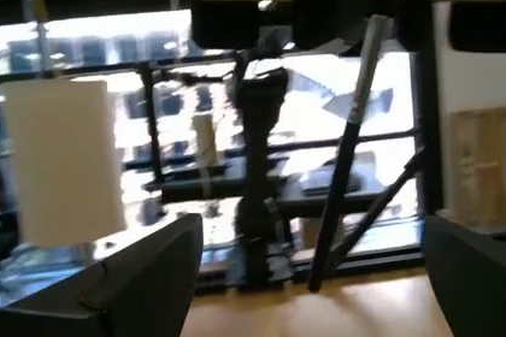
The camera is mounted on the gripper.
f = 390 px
### Measure the white lamp for me, longest side. Answer in cm. Tell me briefly.
Best guess, 24.8 cm.

